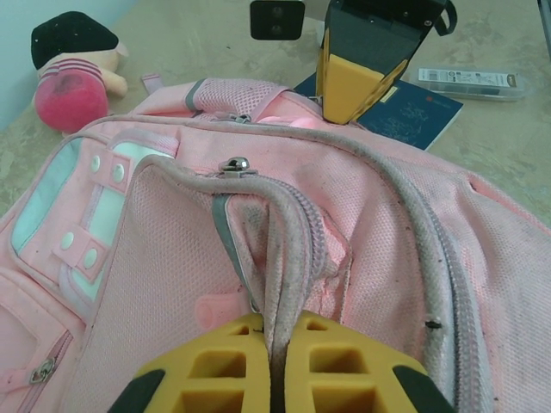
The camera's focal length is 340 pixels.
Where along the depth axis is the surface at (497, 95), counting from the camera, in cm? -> I'd estimate 40.5 centimeters.
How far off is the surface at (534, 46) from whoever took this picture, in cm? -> It's about 46.7 centimeters away.
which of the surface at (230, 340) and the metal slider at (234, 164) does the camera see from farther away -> The more distant is the metal slider at (234, 164).
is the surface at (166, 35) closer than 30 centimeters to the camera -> no
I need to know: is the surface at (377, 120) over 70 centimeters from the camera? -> no
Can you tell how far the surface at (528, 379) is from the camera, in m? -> Maybe 0.117 meters.
